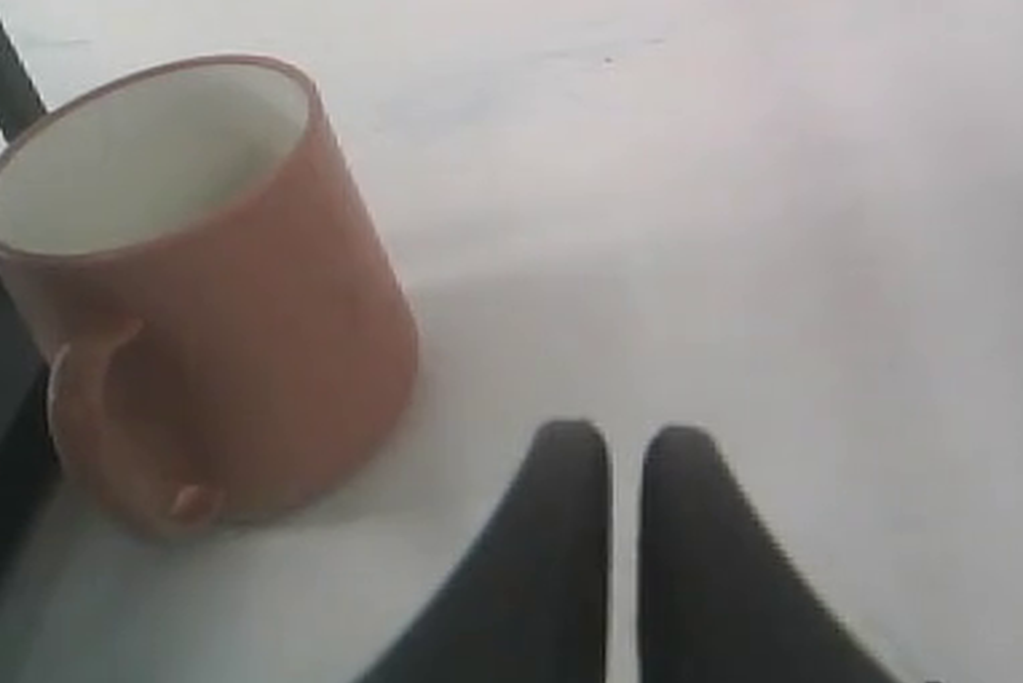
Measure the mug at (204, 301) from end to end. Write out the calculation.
Physical size ≈ 12.3 cm
Endpoints: (122, 81), (282, 511)
Apparent size = √((282 - 122)² + (511 - 81)²) = 459 px
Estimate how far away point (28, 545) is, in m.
0.349
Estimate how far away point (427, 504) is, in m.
0.335
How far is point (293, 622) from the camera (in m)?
0.314
